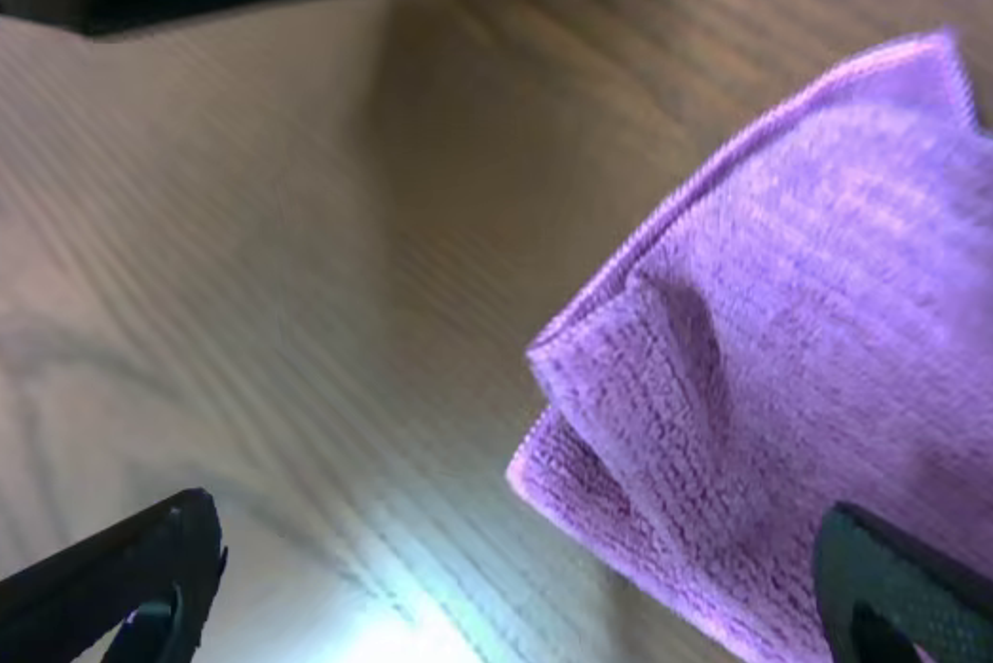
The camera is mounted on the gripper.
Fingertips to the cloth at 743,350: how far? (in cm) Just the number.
10.6

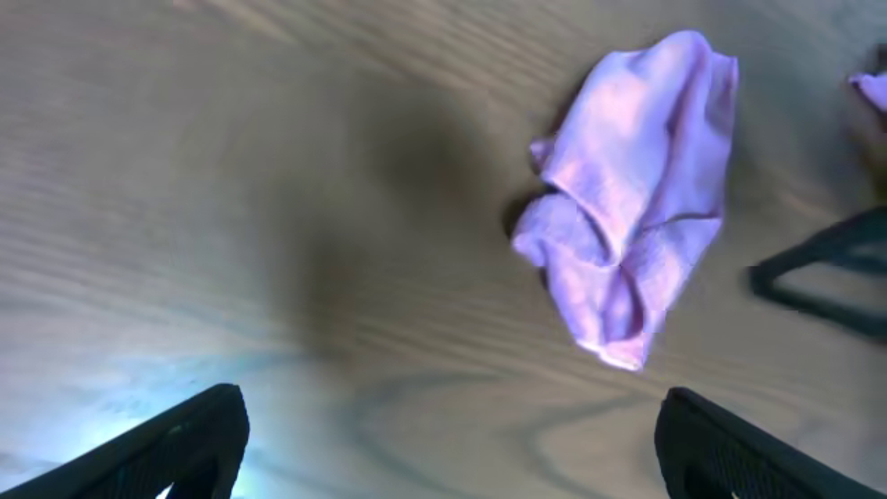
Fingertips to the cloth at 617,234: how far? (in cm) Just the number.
22.1

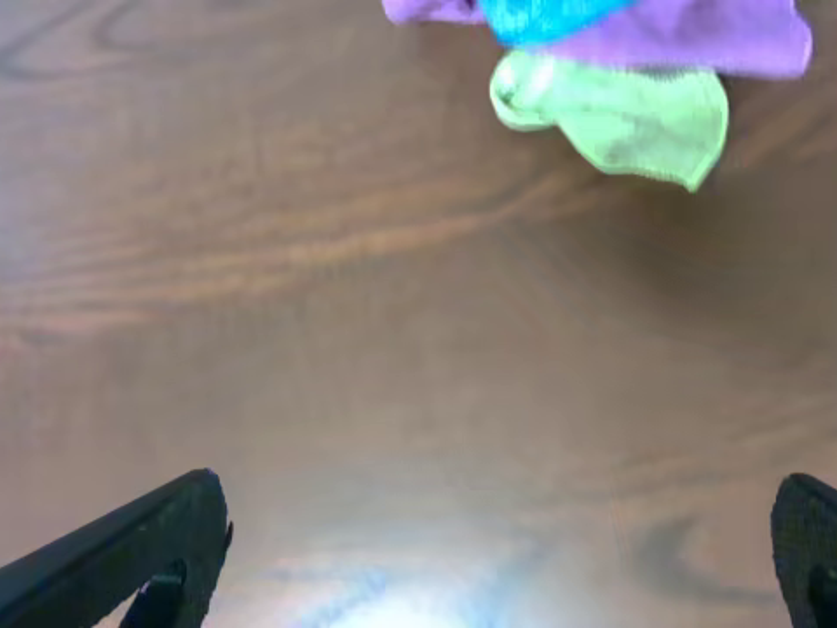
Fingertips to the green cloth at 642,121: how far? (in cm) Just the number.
27.3

